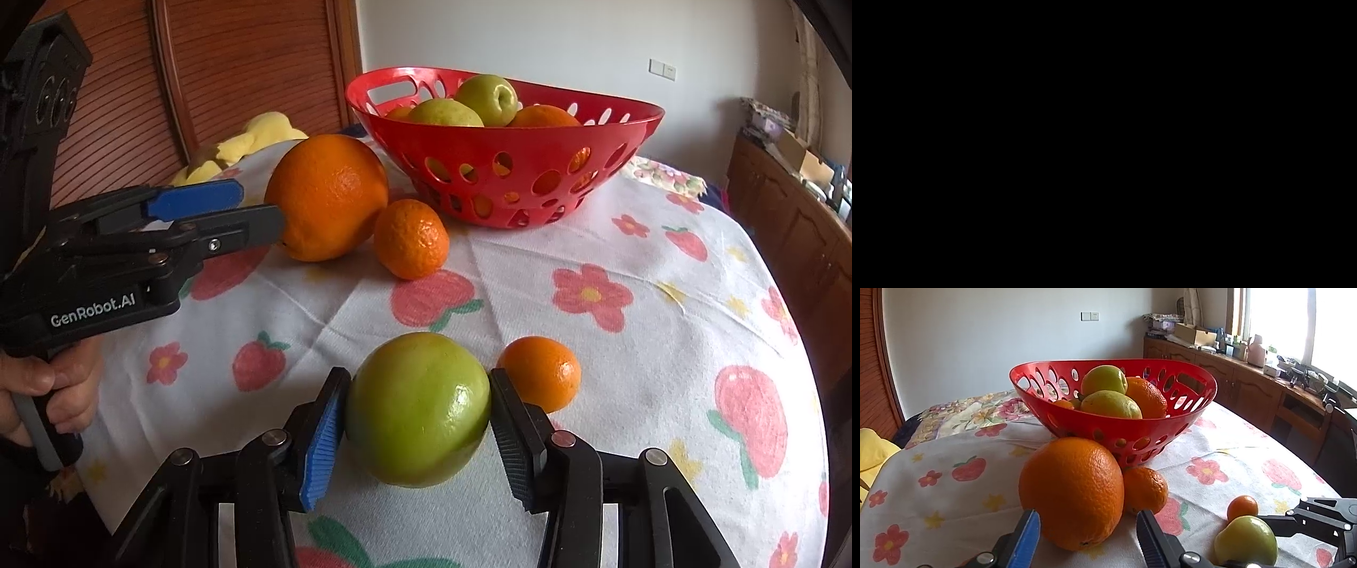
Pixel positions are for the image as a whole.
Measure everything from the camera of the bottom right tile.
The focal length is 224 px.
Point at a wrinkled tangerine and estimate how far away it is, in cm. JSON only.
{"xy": [1144, 489], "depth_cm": 17.4}
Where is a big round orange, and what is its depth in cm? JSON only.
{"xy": [1071, 492], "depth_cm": 13.3}
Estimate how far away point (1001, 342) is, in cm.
167.3
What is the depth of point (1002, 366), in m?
1.801
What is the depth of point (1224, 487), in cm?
22.6
